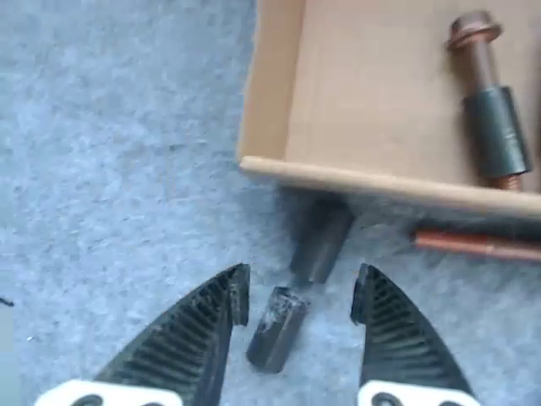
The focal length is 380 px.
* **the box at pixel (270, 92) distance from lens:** 15.5 cm
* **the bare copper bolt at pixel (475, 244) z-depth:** 15.3 cm
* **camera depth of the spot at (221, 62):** 19.9 cm
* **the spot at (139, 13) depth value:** 21.5 cm
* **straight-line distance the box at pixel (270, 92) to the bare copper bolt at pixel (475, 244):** 10.3 cm
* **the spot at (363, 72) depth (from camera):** 17.5 cm
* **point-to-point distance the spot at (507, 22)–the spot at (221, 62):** 13.2 cm
